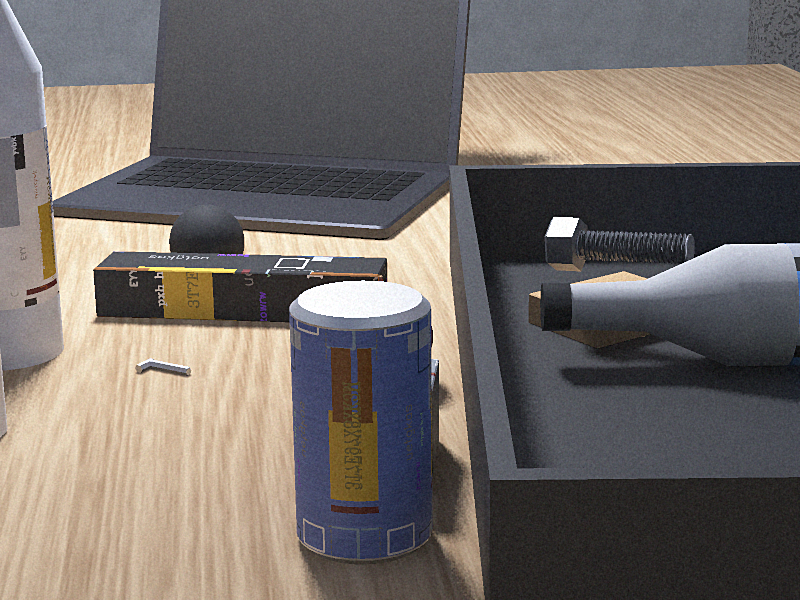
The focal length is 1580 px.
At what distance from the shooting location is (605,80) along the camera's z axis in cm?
204.8

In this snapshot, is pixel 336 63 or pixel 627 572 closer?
pixel 627 572

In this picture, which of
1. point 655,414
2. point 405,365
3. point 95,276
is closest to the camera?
point 405,365

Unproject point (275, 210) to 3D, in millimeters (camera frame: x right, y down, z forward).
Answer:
(-106, -77, 1355)

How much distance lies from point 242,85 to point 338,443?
0.879m

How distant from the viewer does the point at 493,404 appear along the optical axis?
2.410 ft

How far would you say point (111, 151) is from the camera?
1.657 m

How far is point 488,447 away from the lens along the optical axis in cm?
68.5

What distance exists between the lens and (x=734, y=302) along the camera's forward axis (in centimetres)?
95.2

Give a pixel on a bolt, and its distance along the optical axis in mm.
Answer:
(584, 244), 1023 mm

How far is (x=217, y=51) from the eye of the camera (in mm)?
1557

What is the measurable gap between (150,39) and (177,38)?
97.08 inches

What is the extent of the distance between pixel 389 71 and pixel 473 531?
0.801m

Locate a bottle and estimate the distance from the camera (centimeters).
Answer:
[698,305], 96.0 centimeters

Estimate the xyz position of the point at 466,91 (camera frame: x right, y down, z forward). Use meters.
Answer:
(0.083, -0.261, 1.981)

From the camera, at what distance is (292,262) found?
1113 mm

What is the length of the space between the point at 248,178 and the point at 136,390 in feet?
1.728

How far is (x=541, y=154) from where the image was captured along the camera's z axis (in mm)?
1618

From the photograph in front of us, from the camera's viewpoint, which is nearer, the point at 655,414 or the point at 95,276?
the point at 655,414
